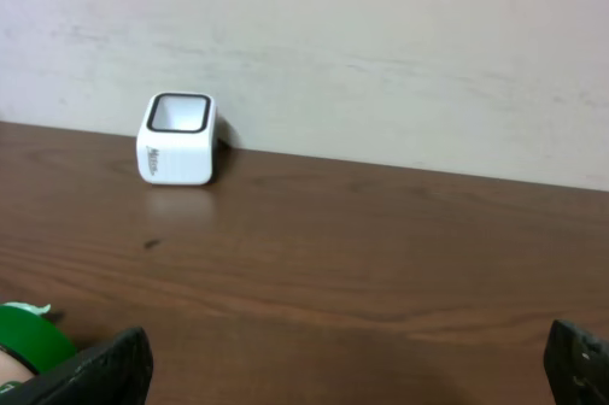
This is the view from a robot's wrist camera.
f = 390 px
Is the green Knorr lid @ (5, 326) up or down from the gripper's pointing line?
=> Move down.
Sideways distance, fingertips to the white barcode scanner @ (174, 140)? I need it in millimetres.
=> Roughly 203 mm left.
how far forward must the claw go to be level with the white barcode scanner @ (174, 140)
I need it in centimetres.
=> Roughly 38.9 cm ahead of the tips.
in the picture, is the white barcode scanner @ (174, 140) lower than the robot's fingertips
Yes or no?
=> No.
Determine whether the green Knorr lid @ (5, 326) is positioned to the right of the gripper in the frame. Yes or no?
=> No
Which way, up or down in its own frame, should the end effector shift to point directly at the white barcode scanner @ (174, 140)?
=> Go down.
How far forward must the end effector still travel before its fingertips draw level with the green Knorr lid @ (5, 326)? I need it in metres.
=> Roughly 0.095 m.
